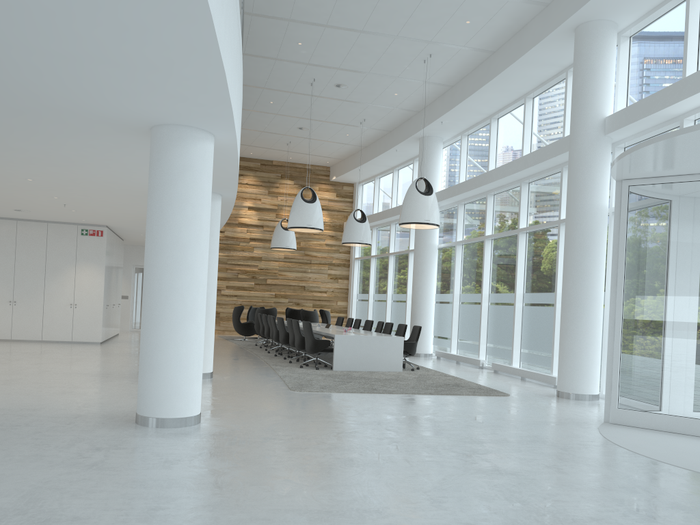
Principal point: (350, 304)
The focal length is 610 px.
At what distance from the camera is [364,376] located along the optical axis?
11494 mm

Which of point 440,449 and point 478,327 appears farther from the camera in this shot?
point 478,327

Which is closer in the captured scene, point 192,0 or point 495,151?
point 192,0

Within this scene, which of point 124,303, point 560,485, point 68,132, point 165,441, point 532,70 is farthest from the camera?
point 124,303

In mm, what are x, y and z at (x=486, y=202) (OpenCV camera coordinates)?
(3329, -2502, 14800)

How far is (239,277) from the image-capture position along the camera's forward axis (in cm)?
2281

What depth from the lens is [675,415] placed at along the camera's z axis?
7342mm

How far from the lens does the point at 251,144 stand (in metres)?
20.9

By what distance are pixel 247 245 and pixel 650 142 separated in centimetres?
1811

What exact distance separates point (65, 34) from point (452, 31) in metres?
9.13

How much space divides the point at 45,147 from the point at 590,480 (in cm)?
710

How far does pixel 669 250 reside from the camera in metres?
7.43

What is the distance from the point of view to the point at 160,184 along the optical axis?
6209 mm

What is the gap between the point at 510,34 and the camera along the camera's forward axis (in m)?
11.7

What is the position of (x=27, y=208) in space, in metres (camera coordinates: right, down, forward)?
(-7.07, -2.10, 13.30)

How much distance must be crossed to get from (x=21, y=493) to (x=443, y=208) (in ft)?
47.8

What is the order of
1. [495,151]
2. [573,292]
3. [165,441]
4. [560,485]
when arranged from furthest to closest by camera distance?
[495,151], [573,292], [165,441], [560,485]

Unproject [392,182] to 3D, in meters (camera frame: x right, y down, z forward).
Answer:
(1.47, -4.18, 20.82)

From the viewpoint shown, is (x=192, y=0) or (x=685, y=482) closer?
(x=192, y=0)

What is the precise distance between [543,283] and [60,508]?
1059 centimetres

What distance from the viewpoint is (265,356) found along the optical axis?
14.5m

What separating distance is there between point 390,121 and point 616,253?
36.0 feet

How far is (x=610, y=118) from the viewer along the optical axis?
381 inches
